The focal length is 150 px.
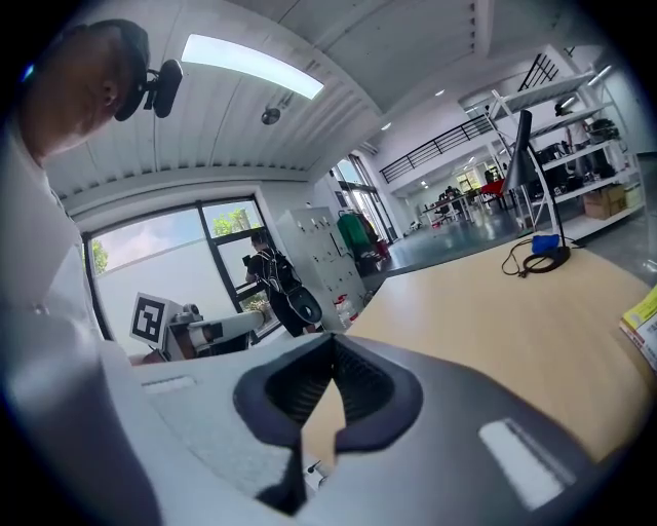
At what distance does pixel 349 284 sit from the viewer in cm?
238.3

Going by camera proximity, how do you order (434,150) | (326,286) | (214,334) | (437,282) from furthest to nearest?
(434,150) > (326,286) > (437,282) > (214,334)

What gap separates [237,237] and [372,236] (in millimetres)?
2652

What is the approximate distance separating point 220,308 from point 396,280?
2052 millimetres

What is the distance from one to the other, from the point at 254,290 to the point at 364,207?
4.432 metres

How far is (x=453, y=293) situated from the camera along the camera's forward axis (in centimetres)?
52.5

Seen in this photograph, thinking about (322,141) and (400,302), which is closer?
(400,302)

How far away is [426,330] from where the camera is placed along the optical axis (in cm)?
43.0

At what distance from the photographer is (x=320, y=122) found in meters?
1.785

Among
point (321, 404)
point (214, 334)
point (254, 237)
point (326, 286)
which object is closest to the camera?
point (214, 334)

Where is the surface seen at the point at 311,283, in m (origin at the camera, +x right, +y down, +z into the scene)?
(-0.306, 0.318, 2.108)

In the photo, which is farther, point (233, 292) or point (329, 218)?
point (329, 218)

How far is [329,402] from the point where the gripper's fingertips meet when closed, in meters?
0.384

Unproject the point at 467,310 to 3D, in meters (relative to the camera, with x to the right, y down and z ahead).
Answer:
(0.430, 0.164, 0.397)

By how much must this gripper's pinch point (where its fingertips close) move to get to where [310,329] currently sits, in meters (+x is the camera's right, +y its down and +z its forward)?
(-0.275, 0.787, 1.676)

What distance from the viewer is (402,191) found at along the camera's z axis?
5764 millimetres

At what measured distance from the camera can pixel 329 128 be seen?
197.9 cm

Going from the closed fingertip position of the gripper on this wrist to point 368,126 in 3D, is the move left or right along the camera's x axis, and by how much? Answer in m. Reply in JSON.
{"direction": "right", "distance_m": 0.532}

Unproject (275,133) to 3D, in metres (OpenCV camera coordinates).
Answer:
(-0.763, -1.663, 1.641)

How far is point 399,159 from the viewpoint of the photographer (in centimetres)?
535.9

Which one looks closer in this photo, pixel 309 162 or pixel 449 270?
pixel 449 270

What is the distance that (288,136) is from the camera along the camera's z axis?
180.6cm

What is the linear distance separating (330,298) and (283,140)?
231.4 centimetres

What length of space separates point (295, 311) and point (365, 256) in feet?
7.064

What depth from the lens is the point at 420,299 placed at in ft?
2.018

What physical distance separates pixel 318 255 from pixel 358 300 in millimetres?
995

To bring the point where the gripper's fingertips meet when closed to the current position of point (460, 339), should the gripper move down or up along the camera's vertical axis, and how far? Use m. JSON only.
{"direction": "down", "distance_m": 0.160}
